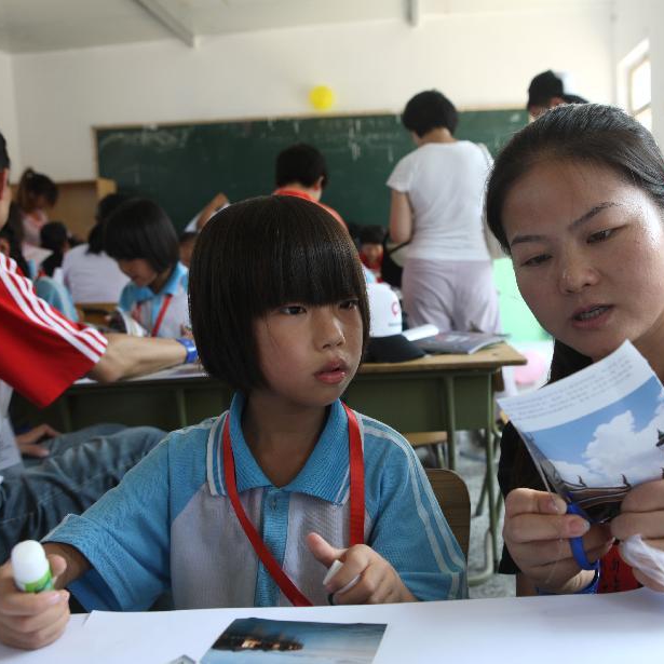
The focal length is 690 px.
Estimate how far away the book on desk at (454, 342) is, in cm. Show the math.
Opposite edges: (416, 340), (502, 342)
Real span ≈ 28.3 cm
Apparent span = sqrt((502 - 416)^2 + (342 - 340)^2) = 86 px
Depth = focal length * real span / apparent span = 690 * 28.3 / 86 = 227.1 cm
